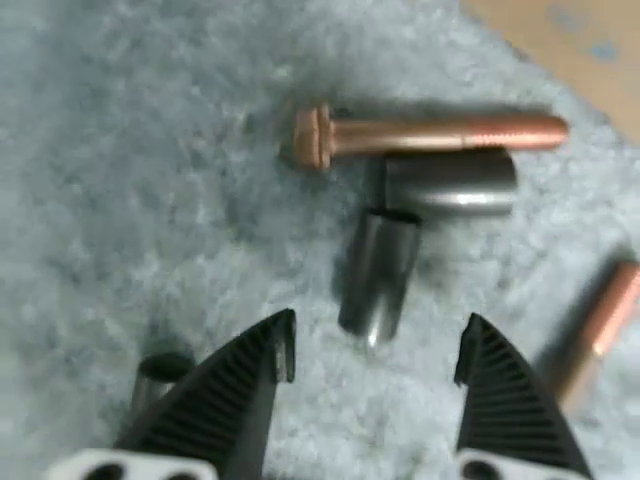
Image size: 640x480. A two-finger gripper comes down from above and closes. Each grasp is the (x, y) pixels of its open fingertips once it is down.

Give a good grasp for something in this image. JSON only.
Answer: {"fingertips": [[269, 203], [532, 206]]}

